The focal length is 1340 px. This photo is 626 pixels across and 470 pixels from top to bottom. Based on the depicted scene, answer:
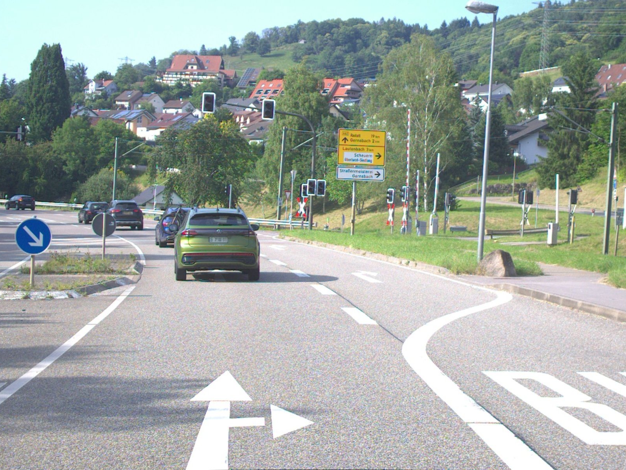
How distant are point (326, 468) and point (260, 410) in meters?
2.38

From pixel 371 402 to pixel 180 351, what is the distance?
4184mm

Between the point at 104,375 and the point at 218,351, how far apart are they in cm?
235

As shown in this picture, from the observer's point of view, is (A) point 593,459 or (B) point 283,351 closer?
(A) point 593,459

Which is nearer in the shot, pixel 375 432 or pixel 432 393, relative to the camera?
pixel 375 432

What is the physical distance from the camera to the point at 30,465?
8.28 m

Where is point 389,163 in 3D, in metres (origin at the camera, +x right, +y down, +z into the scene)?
(3.20, -2.95, 55.96)

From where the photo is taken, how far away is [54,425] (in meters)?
9.66

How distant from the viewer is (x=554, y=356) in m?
14.7

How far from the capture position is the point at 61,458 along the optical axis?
8.48m

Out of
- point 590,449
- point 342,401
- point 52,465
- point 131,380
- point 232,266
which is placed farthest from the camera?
point 232,266

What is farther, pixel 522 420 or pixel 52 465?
pixel 522 420

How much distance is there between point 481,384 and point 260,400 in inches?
91.0

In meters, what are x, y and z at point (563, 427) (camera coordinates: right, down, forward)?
(1.83, 1.40, 9.81)

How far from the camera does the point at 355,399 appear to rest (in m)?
11.2

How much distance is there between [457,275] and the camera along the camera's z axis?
1227 inches

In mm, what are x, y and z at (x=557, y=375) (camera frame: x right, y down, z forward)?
(2370, 1355, 12980)

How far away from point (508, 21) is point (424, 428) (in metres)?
24.6

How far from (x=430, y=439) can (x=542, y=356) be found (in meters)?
5.75

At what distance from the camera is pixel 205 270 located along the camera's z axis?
2613 cm

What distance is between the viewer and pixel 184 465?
829cm

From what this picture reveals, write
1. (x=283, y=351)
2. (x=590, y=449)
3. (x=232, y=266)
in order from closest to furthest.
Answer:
1. (x=590, y=449)
2. (x=283, y=351)
3. (x=232, y=266)

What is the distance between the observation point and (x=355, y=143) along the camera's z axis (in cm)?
5595
